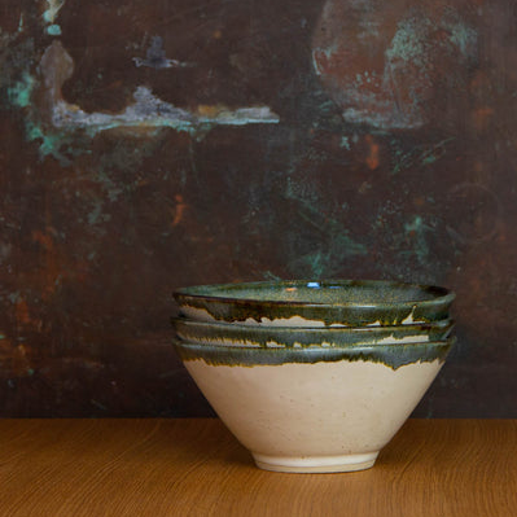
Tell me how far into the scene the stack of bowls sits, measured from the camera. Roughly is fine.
approximately 801 mm
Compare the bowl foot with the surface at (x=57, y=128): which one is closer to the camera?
the bowl foot
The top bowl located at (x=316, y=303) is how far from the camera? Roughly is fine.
approximately 804 mm
